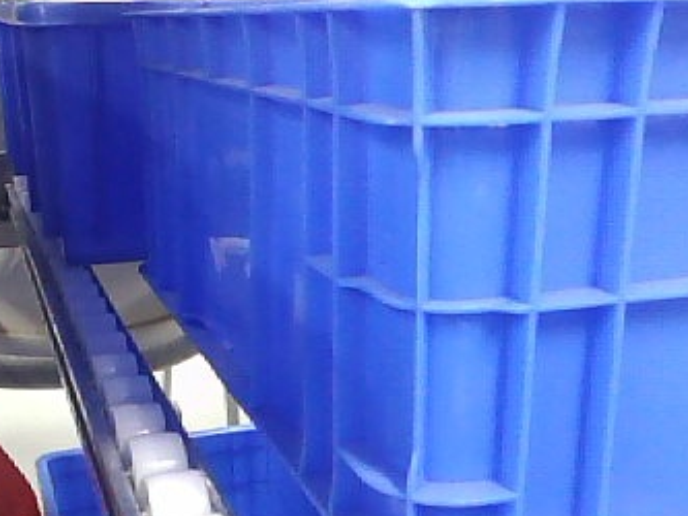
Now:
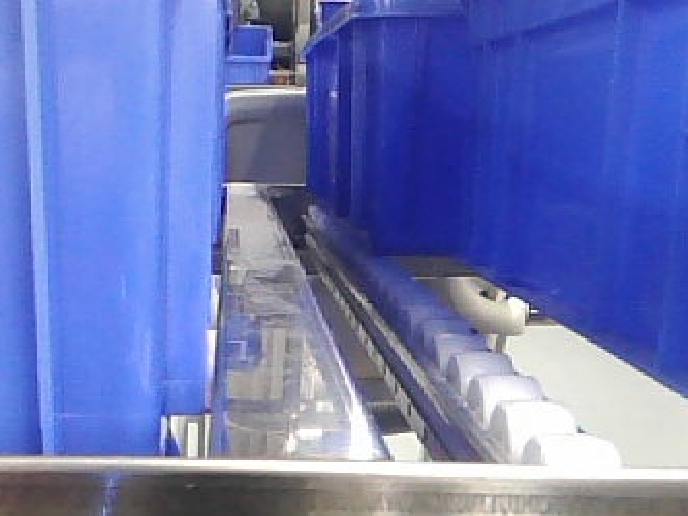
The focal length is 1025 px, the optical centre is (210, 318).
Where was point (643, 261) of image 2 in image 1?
[288, 354]
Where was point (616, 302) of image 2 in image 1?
[272, 381]
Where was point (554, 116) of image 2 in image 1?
[211, 172]
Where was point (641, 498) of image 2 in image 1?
out of view
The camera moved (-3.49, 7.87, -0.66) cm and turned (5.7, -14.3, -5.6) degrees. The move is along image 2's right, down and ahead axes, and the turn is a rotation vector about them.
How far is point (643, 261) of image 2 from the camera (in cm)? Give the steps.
Match in image 1: (288, 354)
Lens distortion: small
Without the rotation = (288, 354) rotated by (-5.7, 14.3, 5.6) degrees = (548, 483)
Disparity in y = 483 − 261 = 222 px
Pixels from centre = 483 − 318 = 165 px
Depth = (focal length × move down − pixels from centre × move ahead) ÷ disparity = (1025 × 7.87 − 165 × (-0.66)) ÷ 222 = (8066.75 − (-108.9)) ÷ 222 = 8175.65 ÷ 222 = 36.8 cm
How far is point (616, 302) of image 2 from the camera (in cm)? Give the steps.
Match in image 1: (272, 381)
Lens distortion: small
Without the rotation = (272, 381) rotated by (-5.7, 14.3, 5.6) degrees = (528, 509)
Disparity in y = 509 − 302 = 207 px
Pixels from centre = 509 − 318 = 191 px
Depth = (focal length × move down − pixels from centre × move ahead) ÷ disparity = (1025 × 7.87 − 191 × (-0.66)) ÷ 207 = (8066.75 − (-126.06)) ÷ 207 = 8192.81 ÷ 207 = 39.6 cm
